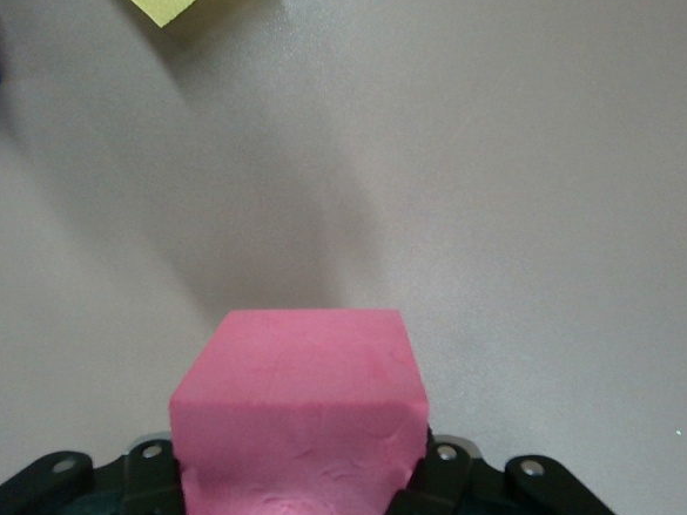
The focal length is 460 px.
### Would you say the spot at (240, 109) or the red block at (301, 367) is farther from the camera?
the spot at (240, 109)

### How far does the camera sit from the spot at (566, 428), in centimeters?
24 centimeters

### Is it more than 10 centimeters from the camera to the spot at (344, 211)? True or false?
true

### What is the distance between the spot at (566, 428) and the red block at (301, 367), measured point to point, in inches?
7 inches

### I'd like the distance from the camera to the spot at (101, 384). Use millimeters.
233 millimeters

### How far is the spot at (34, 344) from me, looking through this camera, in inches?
9 inches

